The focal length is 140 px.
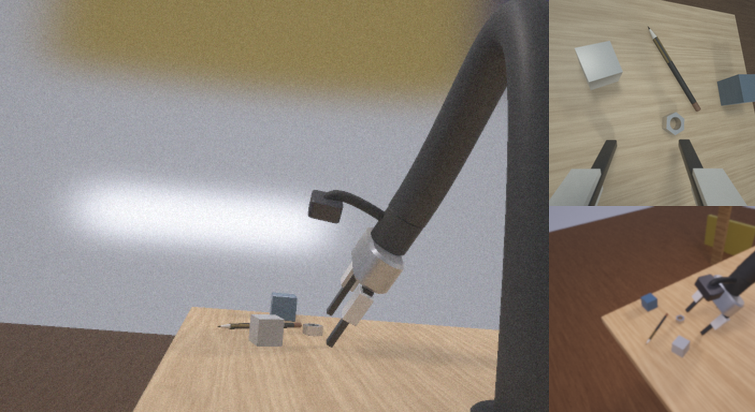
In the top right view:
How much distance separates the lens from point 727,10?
175.0 cm

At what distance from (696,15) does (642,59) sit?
0.136 m

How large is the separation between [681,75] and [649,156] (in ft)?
0.404

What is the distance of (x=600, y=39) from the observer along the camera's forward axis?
171 mm

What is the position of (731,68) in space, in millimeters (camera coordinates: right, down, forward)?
(140, -60, 251)

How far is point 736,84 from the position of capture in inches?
7.93

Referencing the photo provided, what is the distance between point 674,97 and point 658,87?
2.8cm

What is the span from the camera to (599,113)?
15.9 cm

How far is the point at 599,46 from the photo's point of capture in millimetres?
136

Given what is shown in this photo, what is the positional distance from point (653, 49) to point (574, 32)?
0.330 ft

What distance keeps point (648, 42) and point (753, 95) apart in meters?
0.166

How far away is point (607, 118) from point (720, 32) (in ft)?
0.810

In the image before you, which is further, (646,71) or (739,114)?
(739,114)

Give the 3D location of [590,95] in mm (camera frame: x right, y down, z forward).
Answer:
(-71, -8, 158)

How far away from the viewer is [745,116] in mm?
247

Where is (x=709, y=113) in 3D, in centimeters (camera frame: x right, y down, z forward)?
(8.9, 1.6, 21.9)

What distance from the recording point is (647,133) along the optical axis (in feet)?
0.581

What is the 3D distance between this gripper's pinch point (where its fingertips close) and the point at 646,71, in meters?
0.093

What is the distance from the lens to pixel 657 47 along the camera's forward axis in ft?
0.644

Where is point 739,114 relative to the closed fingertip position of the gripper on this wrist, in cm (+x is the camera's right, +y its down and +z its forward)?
(15.4, -2.5, 8.5)

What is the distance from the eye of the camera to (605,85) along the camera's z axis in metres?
0.165
